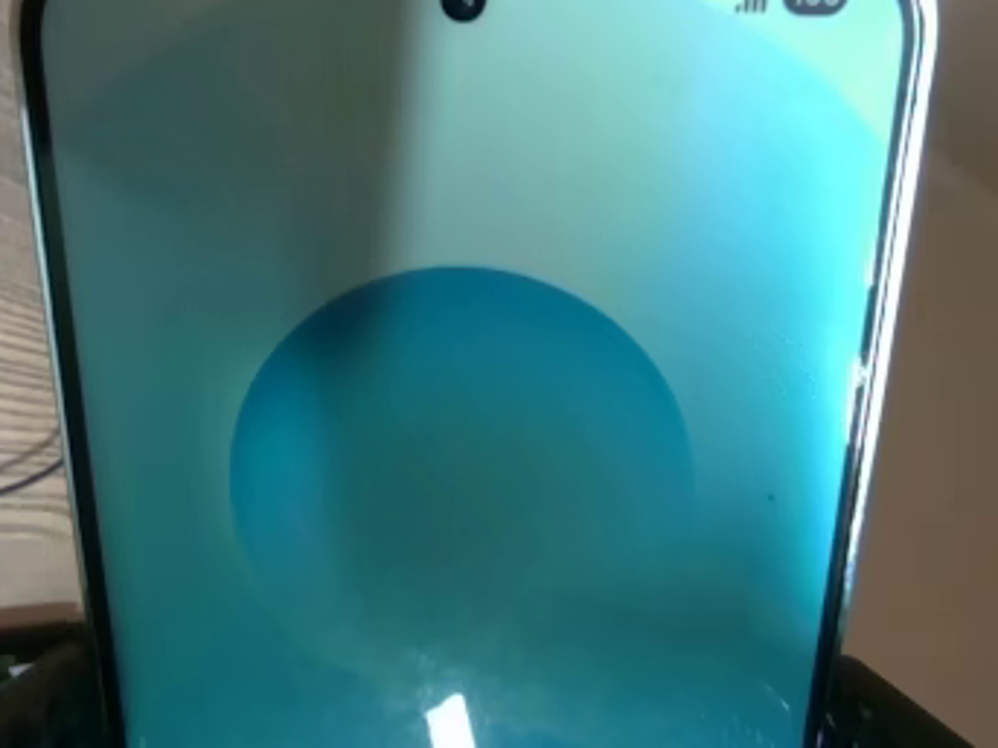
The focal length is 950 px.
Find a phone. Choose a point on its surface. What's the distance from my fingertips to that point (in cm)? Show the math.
Where the fingertips would meet: pixel (455, 700), depth ≈ 9.5 cm
Phone: pixel (472, 170), depth ≈ 7.5 cm
Ahead = object depth − fingertip depth = 7.5 − 9.5 = -2.0 cm
Right of the fingertips ≈ 0.2 cm
Down from the fingertips ≈ -4.9 cm
Straight-line distance = √(ahead² + right² + down²) = √((-2.0)² + 0.2² + (-4.9)²) = 5.3 cm
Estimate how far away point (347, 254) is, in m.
0.08
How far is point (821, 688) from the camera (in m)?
0.09
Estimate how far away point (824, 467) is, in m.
0.08
